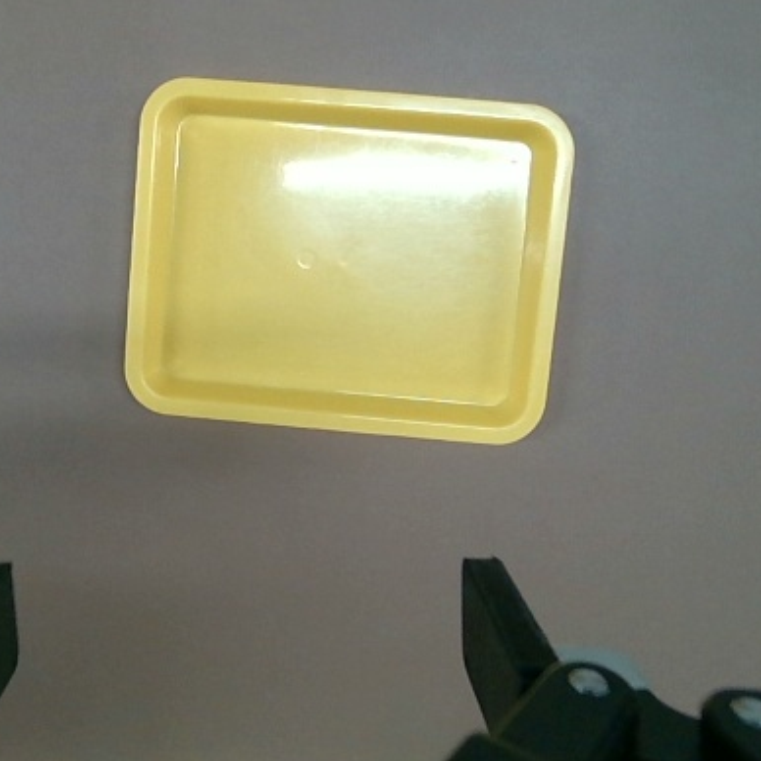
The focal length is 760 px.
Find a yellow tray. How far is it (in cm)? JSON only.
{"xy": [344, 265], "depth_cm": 61.3}
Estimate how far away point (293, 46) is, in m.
0.599
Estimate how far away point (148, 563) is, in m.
0.642
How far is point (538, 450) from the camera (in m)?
0.617
